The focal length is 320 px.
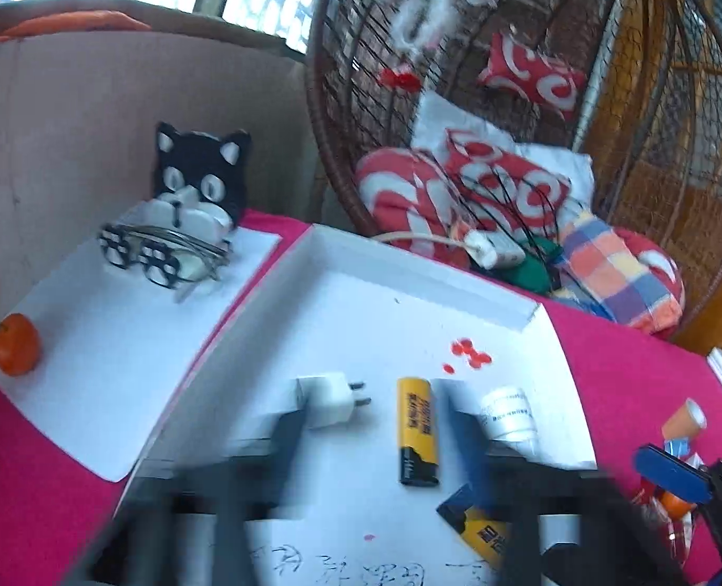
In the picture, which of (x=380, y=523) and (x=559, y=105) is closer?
(x=380, y=523)

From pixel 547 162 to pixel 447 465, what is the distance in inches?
36.51

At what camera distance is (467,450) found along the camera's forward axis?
2.95 inches

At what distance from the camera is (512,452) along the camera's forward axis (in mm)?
71

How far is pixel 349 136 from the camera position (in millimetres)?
530

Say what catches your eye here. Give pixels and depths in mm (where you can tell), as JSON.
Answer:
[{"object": "orange fruit", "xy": [15, 351]}, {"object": "cat-shaped holder", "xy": [196, 178], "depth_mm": 270}, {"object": "white plug adapter", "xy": [328, 398], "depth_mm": 174}, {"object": "shallow white tray", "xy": [422, 262], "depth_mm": 311}, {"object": "white bottle", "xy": [509, 414], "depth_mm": 182}]

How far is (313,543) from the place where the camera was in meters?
0.125

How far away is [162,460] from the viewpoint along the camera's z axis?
0.380 ft

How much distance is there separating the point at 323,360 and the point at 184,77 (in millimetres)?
413

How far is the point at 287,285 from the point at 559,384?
24.4 centimetres

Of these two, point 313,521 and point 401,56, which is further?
point 401,56

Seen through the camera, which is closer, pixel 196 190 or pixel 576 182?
pixel 196 190

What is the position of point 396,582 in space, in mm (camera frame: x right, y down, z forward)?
(16, 146, 114)

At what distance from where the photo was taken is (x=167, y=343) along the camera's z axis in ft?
0.666

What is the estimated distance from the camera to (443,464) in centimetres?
17.9

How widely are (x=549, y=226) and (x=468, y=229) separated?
44.0 centimetres

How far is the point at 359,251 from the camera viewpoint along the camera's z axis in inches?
12.43

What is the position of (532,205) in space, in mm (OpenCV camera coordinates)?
(437, -231, 728)
